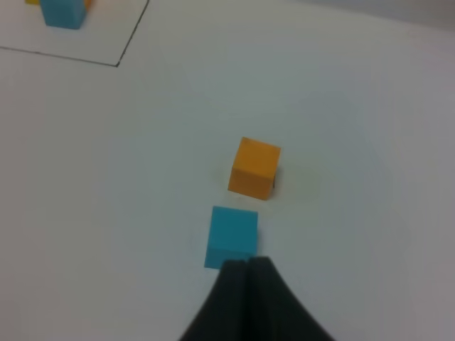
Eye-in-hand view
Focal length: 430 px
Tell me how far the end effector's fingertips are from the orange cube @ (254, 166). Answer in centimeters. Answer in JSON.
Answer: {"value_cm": 28.5}
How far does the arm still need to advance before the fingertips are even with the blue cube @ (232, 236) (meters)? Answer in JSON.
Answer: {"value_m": 0.208}
